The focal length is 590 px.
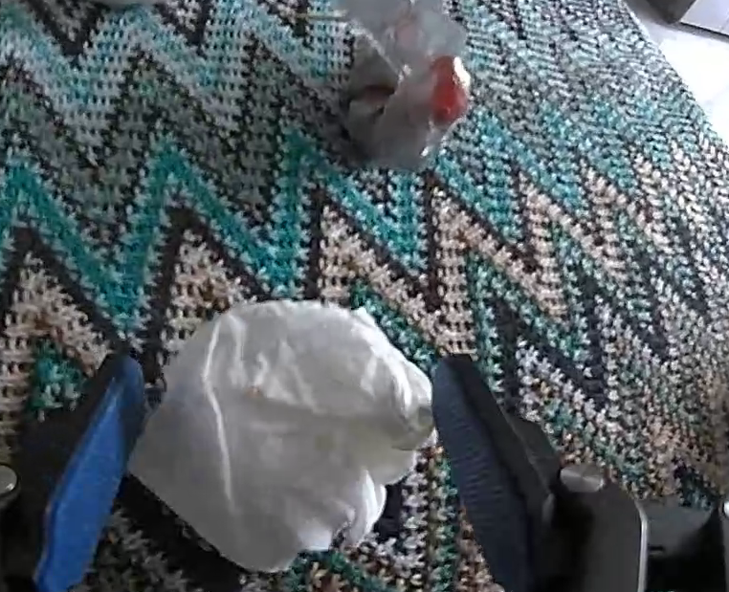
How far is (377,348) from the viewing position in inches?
4.80

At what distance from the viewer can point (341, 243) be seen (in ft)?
0.571

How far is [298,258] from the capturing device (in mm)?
166

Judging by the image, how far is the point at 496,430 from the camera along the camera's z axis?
94mm

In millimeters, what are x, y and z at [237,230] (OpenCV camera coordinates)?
(-36, -18, 163)

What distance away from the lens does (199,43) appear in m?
0.190

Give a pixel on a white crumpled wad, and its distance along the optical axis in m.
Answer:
(289, 437), 0.115 m

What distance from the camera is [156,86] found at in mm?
174

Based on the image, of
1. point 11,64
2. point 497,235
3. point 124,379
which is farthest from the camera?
point 497,235

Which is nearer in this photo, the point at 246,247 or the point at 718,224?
the point at 246,247

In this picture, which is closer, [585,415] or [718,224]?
[585,415]

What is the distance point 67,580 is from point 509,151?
21.1cm

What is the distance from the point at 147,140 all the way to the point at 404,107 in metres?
0.077

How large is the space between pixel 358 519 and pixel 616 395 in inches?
4.50

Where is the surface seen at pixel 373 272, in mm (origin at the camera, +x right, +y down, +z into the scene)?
(3, -7, 174)

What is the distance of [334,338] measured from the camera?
0.120 m

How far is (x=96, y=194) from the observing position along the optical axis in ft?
0.489

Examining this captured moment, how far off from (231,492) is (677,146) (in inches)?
11.60
